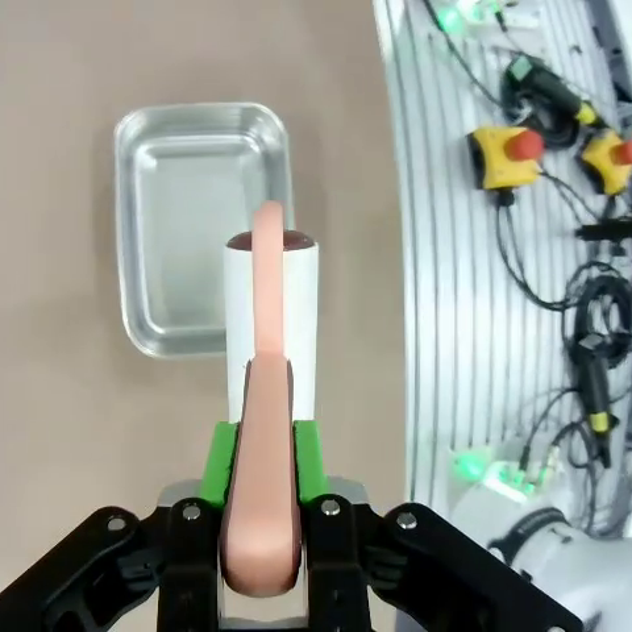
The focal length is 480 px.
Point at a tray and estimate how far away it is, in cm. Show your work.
Location: (199, 165)
Edges: (200, 105), (209, 355)
Apparent span = √((209 − 200)² + (355 − 105)²) = 250 px
Physical span ≈ 18.6 cm
Distance from the camera = focal length × physical span ÷ apparent span = 480 × 18.6 ÷ 250 = 35.7 cm
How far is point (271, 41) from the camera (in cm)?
38.3
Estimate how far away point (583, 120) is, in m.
0.572
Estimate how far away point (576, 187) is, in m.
0.617
